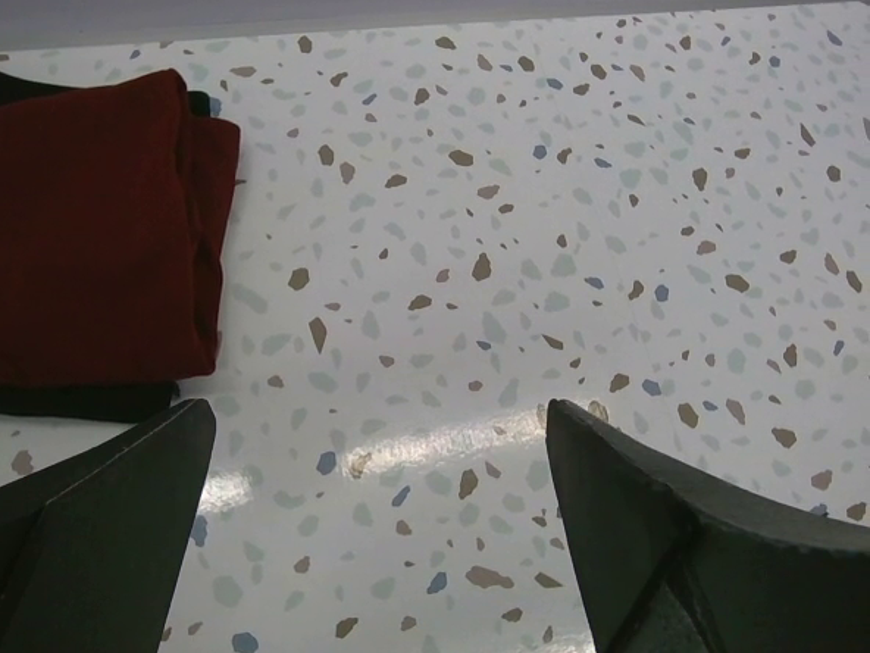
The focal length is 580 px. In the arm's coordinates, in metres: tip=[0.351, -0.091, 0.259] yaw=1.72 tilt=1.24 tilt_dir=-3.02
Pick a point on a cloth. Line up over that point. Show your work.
Cloth: pixel (78, 281)
Spot straight below the gripper: (353, 500)
Error right in the picture ≈ -0.170 m
Error up in the picture ≈ 0.117 m
Picture right, in the arm's axes = (cos(yaw), sin(yaw)) = (cos(1.72), sin(1.72)) = (-0.149, 0.989)
Picture up, in the arm's axes = (-sin(yaw), cos(yaw)) = (-0.989, -0.149)
Move = error right · picture right + error up · picture up = -0.170 · (-0.149, 0.989) + 0.117 · (-0.989, -0.149) = (-0.090, -0.186) m
New position = tip + move = (0.351, -0.091) + (-0.090, -0.186) = (0.261, -0.277) m
Length of the move = √((-0.090)² + (-0.186)²) = 0.207 m
Lined up before the move (within 0.02 m)? 0.207 ≥ 0.02, so no
